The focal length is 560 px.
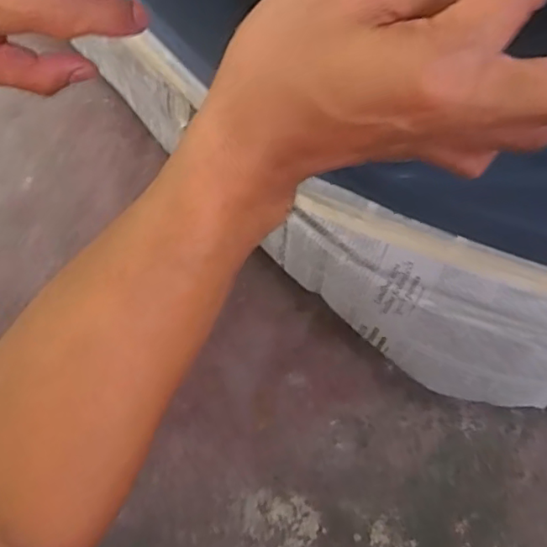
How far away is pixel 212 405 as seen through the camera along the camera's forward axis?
60.8 centimetres

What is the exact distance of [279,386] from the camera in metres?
0.613

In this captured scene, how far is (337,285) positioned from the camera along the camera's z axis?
523mm

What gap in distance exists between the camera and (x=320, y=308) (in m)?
0.647

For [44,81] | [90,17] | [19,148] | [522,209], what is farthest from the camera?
[19,148]

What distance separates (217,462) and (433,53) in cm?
50.2

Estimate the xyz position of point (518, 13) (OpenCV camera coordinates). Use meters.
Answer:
(0.079, -0.083, 0.187)

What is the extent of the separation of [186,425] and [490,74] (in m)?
0.496

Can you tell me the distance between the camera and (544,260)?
0.451m

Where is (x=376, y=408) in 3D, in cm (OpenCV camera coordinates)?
(11.5, 15.2, 61.3)

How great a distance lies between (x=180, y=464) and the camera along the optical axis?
59.0 centimetres

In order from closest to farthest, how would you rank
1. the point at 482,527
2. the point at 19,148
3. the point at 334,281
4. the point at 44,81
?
1. the point at 44,81
2. the point at 334,281
3. the point at 482,527
4. the point at 19,148

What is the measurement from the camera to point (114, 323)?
0.234 metres

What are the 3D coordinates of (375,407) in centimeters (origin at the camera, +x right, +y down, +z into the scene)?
(11.4, 15.0, 61.3)

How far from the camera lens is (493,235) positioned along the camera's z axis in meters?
0.450

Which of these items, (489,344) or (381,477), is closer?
(489,344)

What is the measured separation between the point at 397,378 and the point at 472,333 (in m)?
0.160

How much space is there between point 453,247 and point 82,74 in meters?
0.308

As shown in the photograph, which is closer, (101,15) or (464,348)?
(101,15)

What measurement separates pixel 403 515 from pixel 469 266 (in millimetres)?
288

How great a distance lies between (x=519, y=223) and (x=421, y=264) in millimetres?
81

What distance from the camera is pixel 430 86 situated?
0.610ft

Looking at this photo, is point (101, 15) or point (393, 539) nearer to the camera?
point (101, 15)
